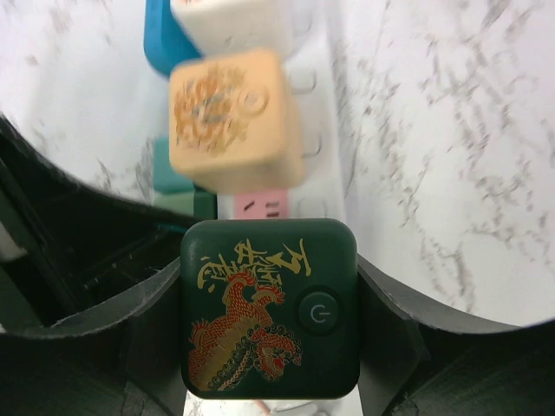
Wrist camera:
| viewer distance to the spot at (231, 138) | 15.2 centimetres |
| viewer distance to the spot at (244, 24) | 18.6 centimetres |
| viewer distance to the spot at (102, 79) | 28.2 centimetres |
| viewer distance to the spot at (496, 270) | 20.3 centimetres |
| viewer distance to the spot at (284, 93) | 16.1 centimetres |
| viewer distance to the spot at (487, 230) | 20.7 centimetres |
